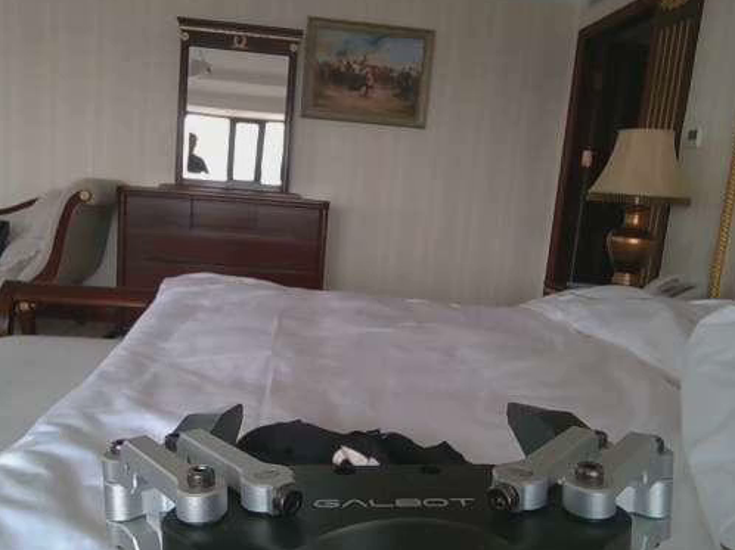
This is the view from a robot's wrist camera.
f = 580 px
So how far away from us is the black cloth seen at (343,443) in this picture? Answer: Maybe 0.60 meters.
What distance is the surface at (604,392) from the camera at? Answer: About 1.05 meters.
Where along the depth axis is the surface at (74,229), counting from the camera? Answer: Its depth is about 2.93 meters.
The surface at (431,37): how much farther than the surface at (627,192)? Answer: 1.15 meters farther.
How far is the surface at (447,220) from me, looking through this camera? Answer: It's roughly 3.92 meters from the lens.
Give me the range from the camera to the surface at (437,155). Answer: Around 3.84 meters.
